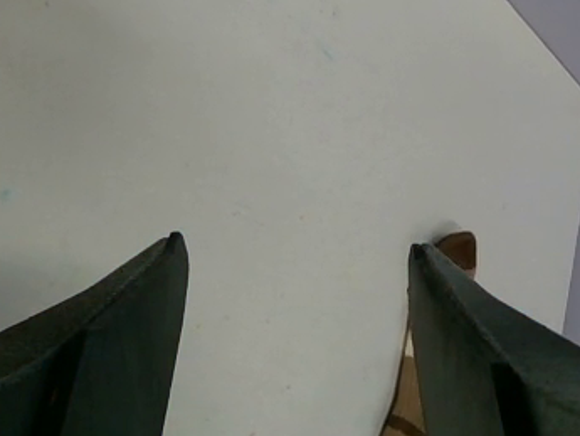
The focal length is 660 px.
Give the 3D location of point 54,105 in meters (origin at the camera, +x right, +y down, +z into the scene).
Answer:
(-0.119, -0.057, 0.335)

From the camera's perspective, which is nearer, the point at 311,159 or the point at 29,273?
the point at 29,273

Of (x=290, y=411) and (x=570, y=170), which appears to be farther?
(x=570, y=170)

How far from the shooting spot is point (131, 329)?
111mm

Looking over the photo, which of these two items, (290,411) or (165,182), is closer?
(165,182)

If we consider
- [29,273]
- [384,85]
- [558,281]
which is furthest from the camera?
[558,281]

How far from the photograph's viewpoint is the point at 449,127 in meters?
0.599

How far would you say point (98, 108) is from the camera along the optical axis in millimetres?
352

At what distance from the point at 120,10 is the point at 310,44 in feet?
0.492

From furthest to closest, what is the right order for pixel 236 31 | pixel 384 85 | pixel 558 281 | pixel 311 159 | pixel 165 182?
pixel 558 281, pixel 384 85, pixel 311 159, pixel 236 31, pixel 165 182

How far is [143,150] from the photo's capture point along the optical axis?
0.374 m

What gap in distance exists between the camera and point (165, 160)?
1.260 ft

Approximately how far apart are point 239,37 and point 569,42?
475 mm

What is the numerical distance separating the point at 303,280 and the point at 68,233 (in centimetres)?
18.3

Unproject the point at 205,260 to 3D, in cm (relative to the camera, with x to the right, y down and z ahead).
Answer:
(-5.2, 2.5, 41.2)

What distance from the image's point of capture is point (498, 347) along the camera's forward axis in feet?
0.283

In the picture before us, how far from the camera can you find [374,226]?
529mm

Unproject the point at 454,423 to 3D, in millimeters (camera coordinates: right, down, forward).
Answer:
(25, 31, 100)

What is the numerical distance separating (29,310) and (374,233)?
10.96 inches

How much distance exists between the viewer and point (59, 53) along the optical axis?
1.094ft

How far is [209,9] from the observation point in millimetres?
397

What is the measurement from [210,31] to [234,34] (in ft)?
0.061

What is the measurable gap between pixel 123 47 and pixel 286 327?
0.720 ft
